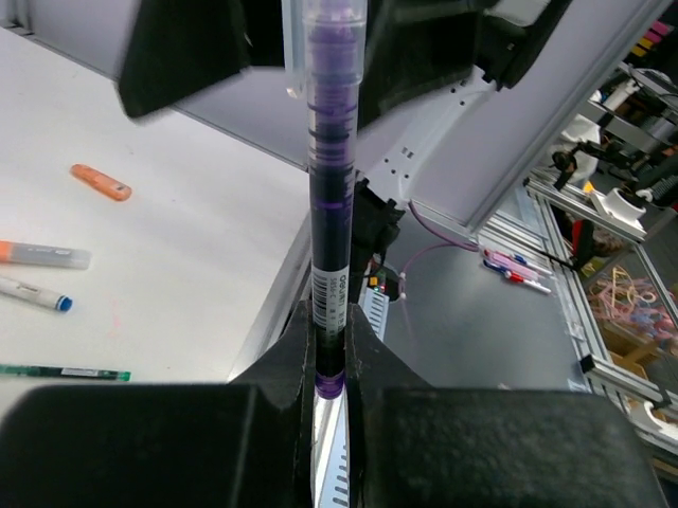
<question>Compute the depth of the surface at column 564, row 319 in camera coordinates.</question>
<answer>81.7 centimeters</answer>
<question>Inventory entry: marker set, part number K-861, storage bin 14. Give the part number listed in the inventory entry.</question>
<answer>The part number is K-861.</answer>
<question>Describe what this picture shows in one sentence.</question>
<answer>A black gripper holds a purple pen in front of a white surface with several pens and an orange object on it, with a grey floor and metal framing to the right.</answer>
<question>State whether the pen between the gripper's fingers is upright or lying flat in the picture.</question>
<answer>The pen is upright in the picture.</answer>
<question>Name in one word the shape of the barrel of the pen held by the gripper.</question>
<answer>Cylindrical</answer>
